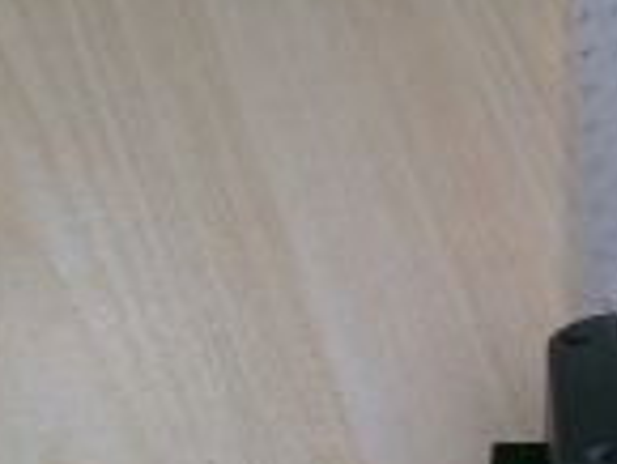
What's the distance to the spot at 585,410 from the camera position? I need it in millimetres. 78
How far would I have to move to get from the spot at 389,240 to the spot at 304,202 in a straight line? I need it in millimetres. 14
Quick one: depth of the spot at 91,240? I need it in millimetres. 137
